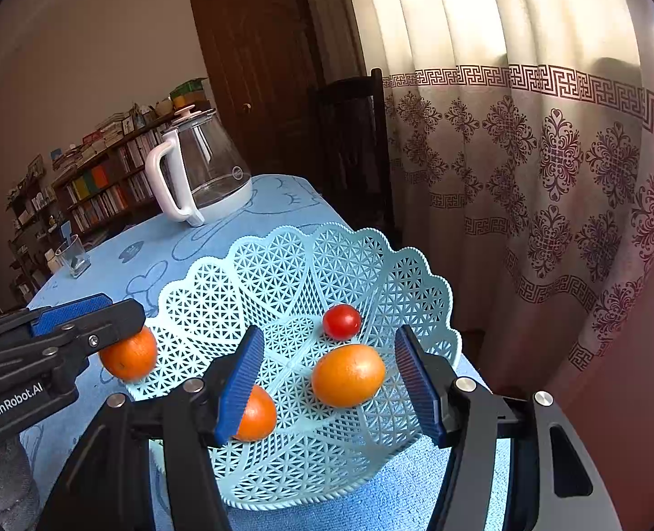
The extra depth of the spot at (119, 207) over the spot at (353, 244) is 154.4 cm.
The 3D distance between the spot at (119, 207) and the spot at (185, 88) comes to 110.1 cm.
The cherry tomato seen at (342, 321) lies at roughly 19.4 cm from the camera.
